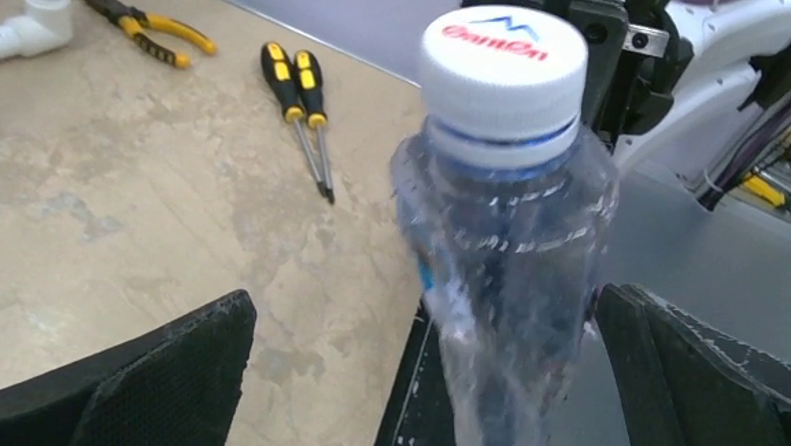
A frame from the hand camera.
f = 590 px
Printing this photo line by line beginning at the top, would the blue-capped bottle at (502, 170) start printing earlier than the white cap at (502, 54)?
no
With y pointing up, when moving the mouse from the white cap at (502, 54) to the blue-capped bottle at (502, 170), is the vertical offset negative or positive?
negative
